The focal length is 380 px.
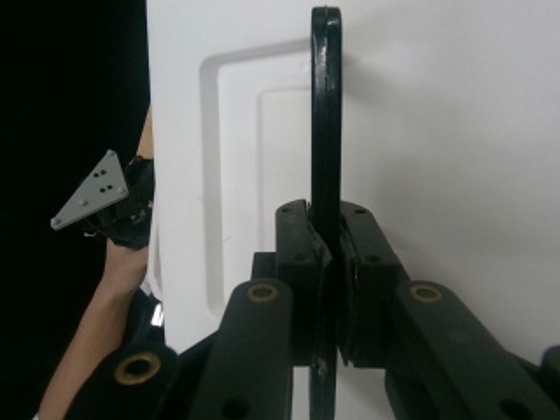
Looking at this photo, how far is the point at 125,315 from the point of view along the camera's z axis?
0.494 meters

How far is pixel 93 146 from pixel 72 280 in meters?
0.406

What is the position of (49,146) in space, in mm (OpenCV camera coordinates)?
(-585, -163, 976)

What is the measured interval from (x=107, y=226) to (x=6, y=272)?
851 millimetres

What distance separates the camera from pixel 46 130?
96.0cm

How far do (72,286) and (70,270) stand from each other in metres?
0.053

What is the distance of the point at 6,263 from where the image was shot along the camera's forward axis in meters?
1.010

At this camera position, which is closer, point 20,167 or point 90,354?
point 90,354

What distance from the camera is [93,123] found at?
1.014m

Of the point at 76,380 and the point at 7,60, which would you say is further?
the point at 7,60

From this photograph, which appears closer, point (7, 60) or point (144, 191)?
point (144, 191)

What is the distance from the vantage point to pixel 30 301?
107.6cm

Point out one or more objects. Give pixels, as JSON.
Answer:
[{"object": "lid", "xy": [485, 158]}, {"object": "thin handle", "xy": [324, 105]}]

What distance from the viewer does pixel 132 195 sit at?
39.2cm

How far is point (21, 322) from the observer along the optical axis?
107.9cm

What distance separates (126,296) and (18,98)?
2.351 feet

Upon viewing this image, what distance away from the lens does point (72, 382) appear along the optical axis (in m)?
0.482

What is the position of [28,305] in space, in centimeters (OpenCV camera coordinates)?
(-70.3, 26.7, 107.5)
